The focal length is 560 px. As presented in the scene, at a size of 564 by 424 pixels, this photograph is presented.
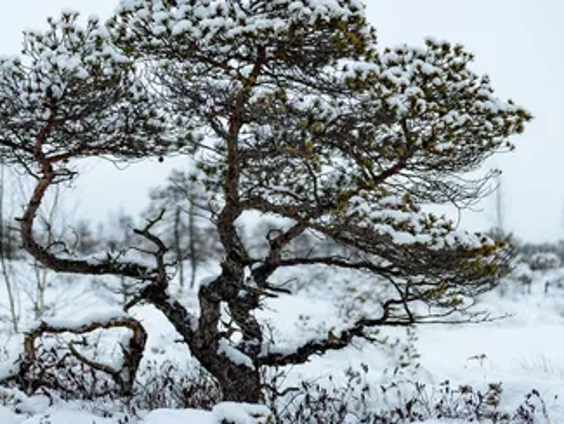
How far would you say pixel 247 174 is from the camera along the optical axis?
646cm

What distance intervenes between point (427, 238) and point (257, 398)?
257 centimetres

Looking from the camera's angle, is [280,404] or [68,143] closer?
[68,143]

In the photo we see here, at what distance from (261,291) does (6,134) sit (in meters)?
3.22

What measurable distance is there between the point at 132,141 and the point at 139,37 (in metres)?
1.17

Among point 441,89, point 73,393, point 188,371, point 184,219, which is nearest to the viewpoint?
point 441,89

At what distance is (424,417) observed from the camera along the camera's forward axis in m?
6.21

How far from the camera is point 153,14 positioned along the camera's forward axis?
16.9ft

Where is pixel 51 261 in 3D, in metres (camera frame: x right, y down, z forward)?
(-2.59, 0.56, 6.05)

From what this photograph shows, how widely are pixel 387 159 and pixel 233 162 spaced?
1.58 meters

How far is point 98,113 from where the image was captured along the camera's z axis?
18.0 feet

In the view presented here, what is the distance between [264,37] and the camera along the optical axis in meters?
5.02

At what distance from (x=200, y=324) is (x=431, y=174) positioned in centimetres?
298

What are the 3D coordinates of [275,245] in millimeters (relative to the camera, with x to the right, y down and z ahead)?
(-90, 369, 6302)

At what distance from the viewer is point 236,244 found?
6.50 meters

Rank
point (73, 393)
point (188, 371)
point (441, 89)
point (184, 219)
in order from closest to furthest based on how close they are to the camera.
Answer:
point (441, 89) < point (73, 393) < point (188, 371) < point (184, 219)

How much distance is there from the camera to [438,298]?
578 centimetres

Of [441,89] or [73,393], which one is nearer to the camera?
[441,89]

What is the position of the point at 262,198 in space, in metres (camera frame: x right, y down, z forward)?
(-0.22, -0.15, 6.24)

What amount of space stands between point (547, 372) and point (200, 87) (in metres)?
8.75

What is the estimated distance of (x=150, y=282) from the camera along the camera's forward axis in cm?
642

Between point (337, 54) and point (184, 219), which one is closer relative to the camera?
point (337, 54)

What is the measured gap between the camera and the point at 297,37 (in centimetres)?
517
